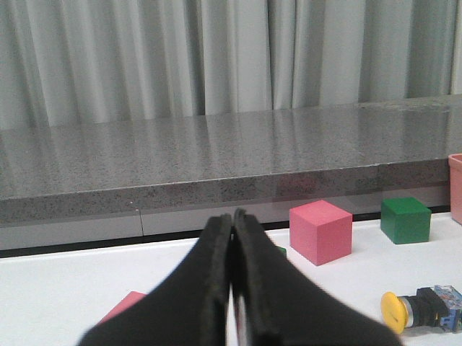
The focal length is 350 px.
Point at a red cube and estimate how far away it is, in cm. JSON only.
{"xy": [321, 226], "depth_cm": 45.4}
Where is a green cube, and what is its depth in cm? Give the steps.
Position in the image: (405, 221)
Edge pixels: (405, 197), (405, 243)
Apparent size = 243 - 197 = 46 px
Actual size: about 6.6 cm
Depth = focal length * actual size / apparent size = 350 * 6.6 / 46 = 50.2 cm
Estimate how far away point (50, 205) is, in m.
0.531
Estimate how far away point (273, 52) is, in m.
1.126
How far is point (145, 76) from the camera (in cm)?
110.0
